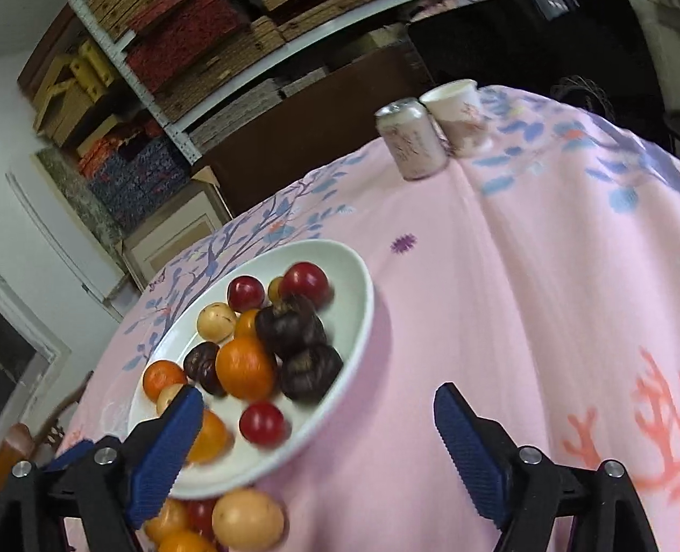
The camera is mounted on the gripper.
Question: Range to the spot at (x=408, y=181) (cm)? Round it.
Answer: 40

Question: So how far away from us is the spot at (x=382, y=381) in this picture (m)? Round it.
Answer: 0.20

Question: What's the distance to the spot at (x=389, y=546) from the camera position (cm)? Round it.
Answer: 12

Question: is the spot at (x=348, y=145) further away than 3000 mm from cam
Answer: no

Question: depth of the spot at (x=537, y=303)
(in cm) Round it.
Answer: 18

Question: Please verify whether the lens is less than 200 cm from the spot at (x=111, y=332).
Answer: yes

